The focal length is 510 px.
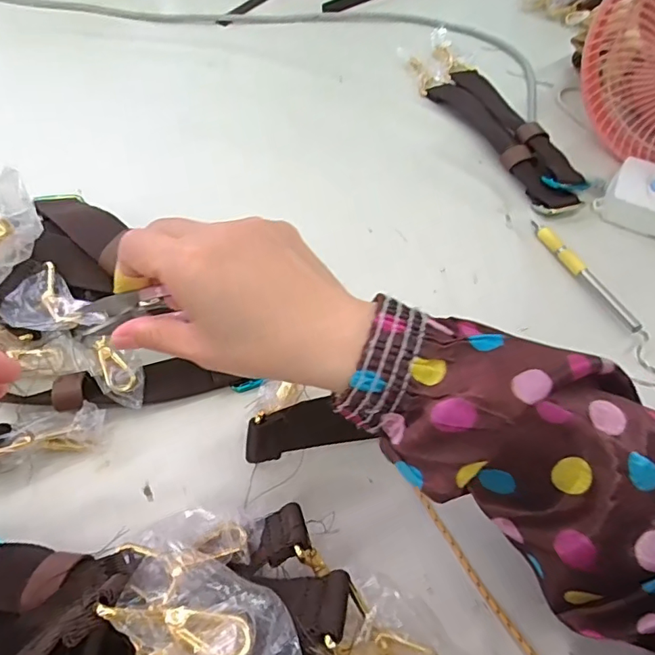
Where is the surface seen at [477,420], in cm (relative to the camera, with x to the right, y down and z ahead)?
(6.0, 3.7, 20.5)

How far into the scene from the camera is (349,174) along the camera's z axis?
504 millimetres

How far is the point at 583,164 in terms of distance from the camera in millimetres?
528

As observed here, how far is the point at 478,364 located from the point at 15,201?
0.615ft

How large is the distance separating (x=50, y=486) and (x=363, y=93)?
1.613 feet

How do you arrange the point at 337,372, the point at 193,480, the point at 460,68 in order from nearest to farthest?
the point at 337,372 < the point at 193,480 < the point at 460,68

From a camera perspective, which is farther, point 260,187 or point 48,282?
point 260,187

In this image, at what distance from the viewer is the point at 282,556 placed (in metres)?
0.26

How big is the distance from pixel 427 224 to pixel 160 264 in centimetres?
30.5

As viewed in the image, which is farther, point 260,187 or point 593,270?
point 260,187

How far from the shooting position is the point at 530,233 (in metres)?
0.47

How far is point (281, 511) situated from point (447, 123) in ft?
1.49

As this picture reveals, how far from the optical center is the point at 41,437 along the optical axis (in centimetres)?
31.9

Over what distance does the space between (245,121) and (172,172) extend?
119 mm

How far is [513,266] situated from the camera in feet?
1.46

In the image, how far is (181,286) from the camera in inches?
8.98

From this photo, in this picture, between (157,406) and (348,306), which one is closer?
(348,306)

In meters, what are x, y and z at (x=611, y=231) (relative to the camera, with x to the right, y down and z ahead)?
(0.264, -0.089, 0.475)

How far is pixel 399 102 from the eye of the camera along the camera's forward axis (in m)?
0.57

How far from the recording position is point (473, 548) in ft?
1.01

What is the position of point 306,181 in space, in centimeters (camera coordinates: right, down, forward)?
(-2.0, -14.4, 50.1)

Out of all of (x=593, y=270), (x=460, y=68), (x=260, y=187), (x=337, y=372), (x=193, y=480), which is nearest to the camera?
(x=337, y=372)

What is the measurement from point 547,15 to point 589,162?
0.34m
